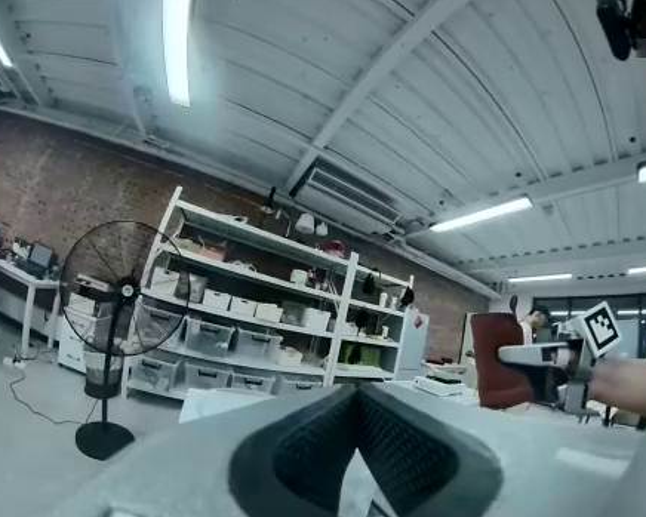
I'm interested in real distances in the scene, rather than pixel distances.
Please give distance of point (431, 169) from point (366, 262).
That's roughly 1728 millimetres.
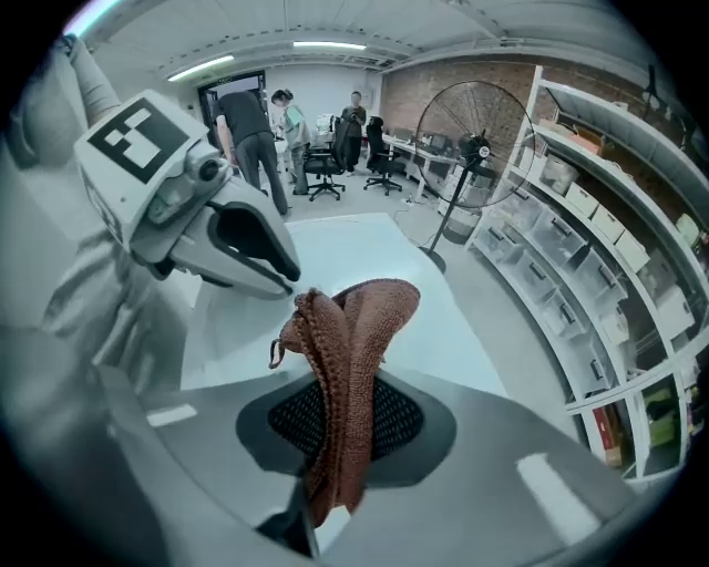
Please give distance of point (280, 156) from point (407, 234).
That's roughly 1708 millimetres.
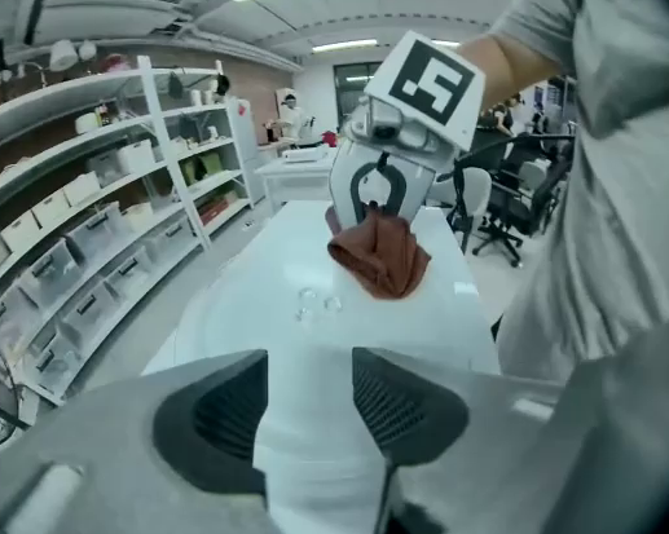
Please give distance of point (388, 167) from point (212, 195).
That's roughly 2677 millimetres.
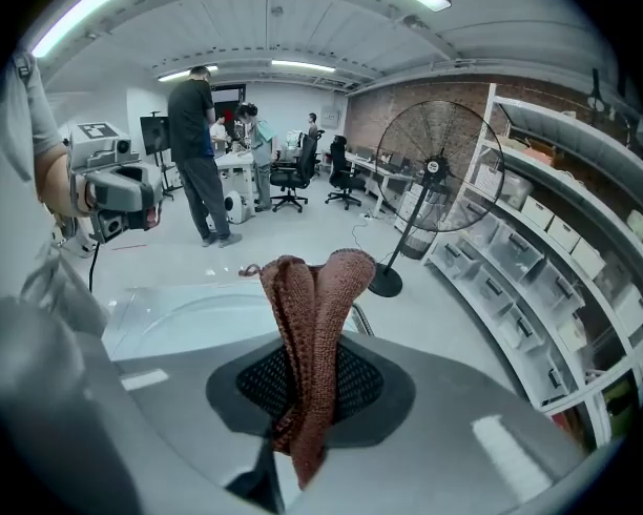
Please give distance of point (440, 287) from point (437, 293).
That's roughly 127 millimetres.
